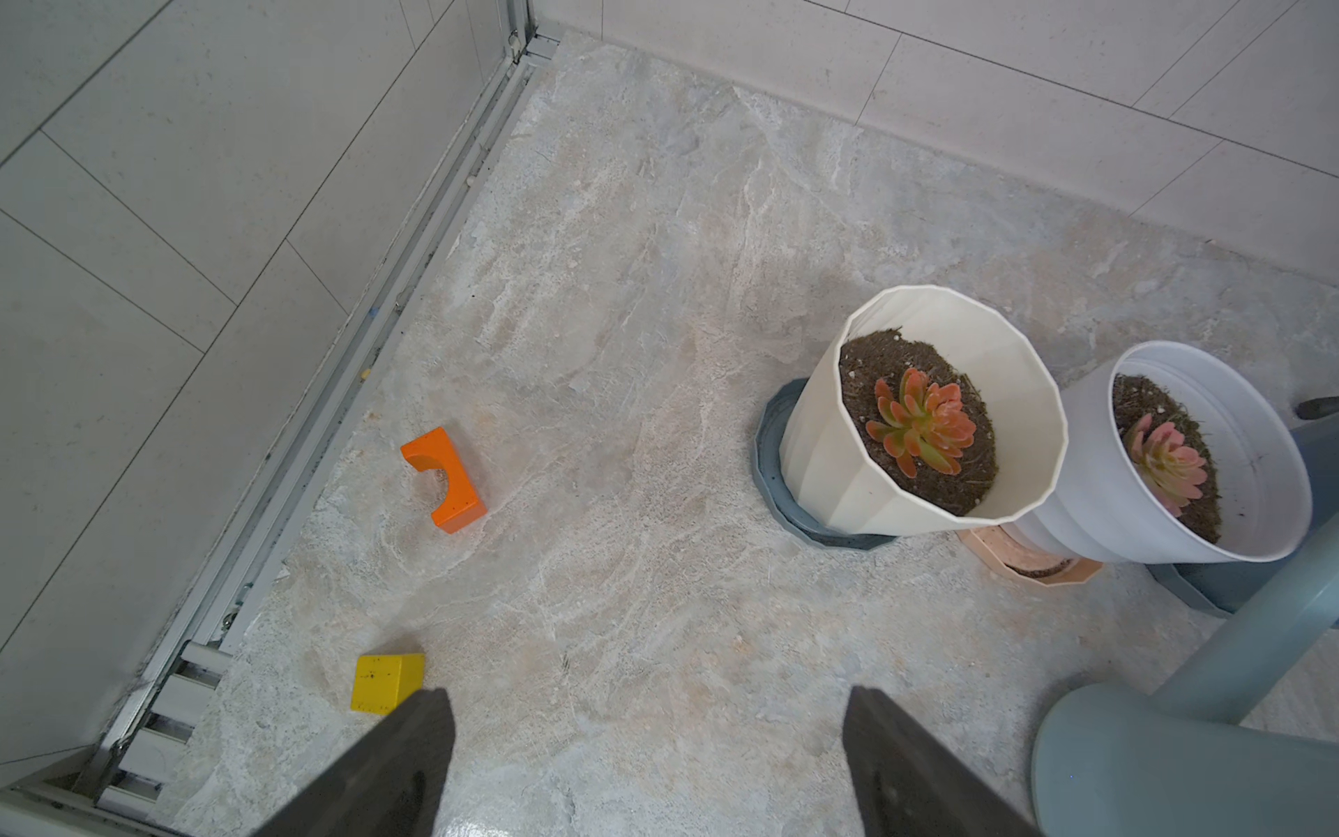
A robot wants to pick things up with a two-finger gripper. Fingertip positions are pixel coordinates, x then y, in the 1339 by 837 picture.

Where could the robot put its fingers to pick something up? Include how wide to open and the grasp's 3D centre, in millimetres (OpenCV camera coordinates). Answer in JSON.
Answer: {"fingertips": [[447, 549], [456, 423]], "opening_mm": 85, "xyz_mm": [-140, 29, 329]}

